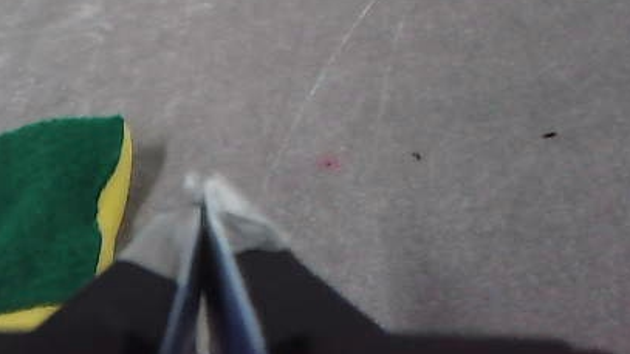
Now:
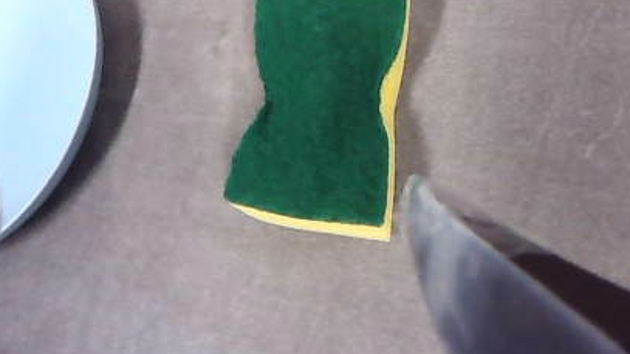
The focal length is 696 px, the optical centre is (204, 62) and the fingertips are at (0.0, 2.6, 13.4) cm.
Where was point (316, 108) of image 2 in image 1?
[31, 209]
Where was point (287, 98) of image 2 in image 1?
[4, 215]
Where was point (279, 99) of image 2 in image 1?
out of view
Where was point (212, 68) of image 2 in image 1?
out of view
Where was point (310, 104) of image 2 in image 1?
[25, 207]
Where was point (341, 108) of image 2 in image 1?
[56, 210]
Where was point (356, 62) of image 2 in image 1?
[76, 173]
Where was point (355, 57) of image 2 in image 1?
[74, 170]
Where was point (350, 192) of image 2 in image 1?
[56, 272]
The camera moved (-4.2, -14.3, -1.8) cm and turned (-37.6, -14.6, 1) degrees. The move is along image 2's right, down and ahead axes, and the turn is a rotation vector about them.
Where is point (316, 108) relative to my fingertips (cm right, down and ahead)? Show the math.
Same point in image 1: (31, 209)
Lens distortion: small
Corrected for the turn = (31, 209) rotated by (37.6, 14.6, -1) degrees = (210, -271)
Shift in y = -271 − 108 = -379 px
Pixels from centre = -271 − 62 = -333 px
Depth = (focal length × move down − pixels from centre × move ahead) / shift = (696 × (-14.3) − (-333) × (-1.8)) / (-379) = (-9952.8 − 599.4) / (-379) = -10552.2 / (-379) = 27.8 cm
Right of the camera = (x − centre x) × depth / focal length = (316 − 204) × 27.8 / 696 = 4.5 cm
Down from the camera = (y − centre y) × depth / focal length = (108 − 62) × 27.8 / 696 = 1.8 cm
Offset = (right, down, depth) − fingertips = (4.5, 1.8, 27.8) − (0.0, 2.6, 13.4) = (4.5, -0.8, 14.4) cm
Would closing now pinch that exact spot? no
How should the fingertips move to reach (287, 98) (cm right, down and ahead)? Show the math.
Same point in image 1: (4, 215)
Lens distortion: small
Corrected for the turn = (4, 215) rotated by (37.6, 14.6, -1) degrees = (183, -263)
Shift in y = -263 − 98 = -361 px
Pixels from centre = -263 − 62 = -325 px
Depth = (focal length × move down − pixels from centre × move ahead) / shift = (696 × (-14.3) − (-325) × (-1.8)) / (-361) = (-9952.8 − 585) / (-361) = -10537.8 / (-361) = 29.2 cm
Right of the camera = (x − centre x) × depth / focal length = (287 − 204) × 29.2 / 696 = 3.5 cm
Down from the camera = (y − centre y) × depth / focal length = (98 − 62) × 29.2 / 696 = 1.5 cm
Offset = (right, down, depth) − fingertips = (3.5, 1.5, 29.2) − (0.0, 2.6, 13.4) = (3.5, -1.1, 15.8) cm
Would closing now pinch that exact spot? no
